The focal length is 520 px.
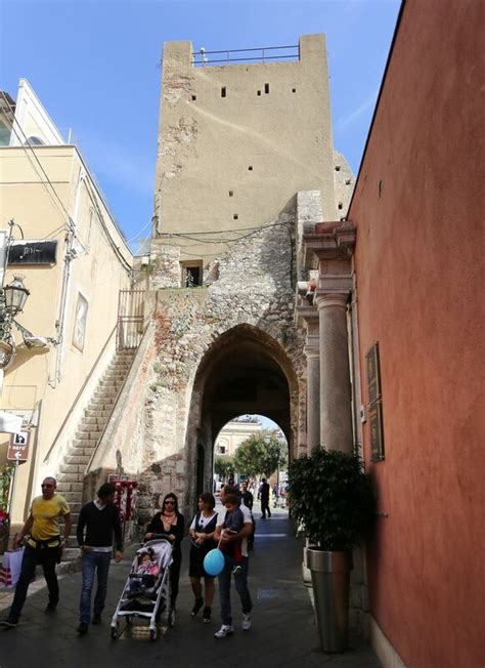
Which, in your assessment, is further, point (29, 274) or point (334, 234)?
point (29, 274)

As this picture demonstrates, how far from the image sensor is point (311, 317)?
8.18 meters

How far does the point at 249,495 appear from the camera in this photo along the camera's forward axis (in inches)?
543

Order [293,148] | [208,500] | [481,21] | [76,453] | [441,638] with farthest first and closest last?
[293,148] → [76,453] → [208,500] → [441,638] → [481,21]

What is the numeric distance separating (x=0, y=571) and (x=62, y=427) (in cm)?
469

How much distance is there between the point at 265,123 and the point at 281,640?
15.5 m

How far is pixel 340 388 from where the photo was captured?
5809 millimetres

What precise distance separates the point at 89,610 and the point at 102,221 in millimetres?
10590

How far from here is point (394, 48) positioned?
13.1 ft

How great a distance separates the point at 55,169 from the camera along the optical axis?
1122 centimetres

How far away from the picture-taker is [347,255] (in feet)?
19.9

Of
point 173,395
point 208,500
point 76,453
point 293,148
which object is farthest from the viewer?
point 293,148

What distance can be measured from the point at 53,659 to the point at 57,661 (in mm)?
69

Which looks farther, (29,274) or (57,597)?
(29,274)

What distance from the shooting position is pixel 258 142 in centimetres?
1661

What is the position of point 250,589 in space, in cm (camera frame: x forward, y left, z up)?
(695, -10, -343)

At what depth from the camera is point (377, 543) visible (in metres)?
4.46

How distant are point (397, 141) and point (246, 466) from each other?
4012 centimetres

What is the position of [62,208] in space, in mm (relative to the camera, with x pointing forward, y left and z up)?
(10945, 3794, 2648)

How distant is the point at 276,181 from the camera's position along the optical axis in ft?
53.0

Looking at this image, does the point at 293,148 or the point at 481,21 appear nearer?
the point at 481,21

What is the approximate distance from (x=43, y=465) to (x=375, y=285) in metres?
7.35

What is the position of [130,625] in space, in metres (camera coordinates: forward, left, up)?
(5.00, 1.08, -2.81)
